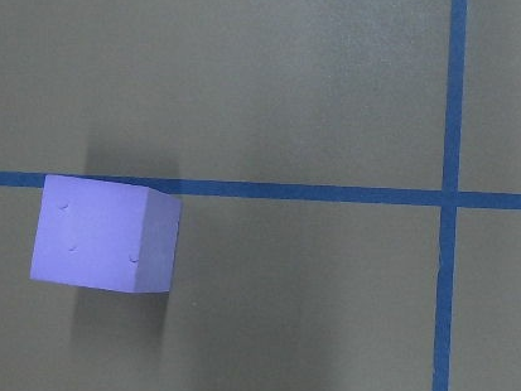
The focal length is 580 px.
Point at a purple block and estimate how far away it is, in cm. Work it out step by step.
Pixel: (106, 233)
Edges: (38, 226), (175, 244)
Apparent size = sqrt((175 - 38)^2 + (244 - 226)^2) = 138 px
Real size: about 8.1 cm
Distance from the camera = focal length * real size / apparent size = 580 * 8.1 / 138 = 34.0 cm
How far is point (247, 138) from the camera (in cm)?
38.7
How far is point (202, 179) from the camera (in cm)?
38.7
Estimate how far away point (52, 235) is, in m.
0.33
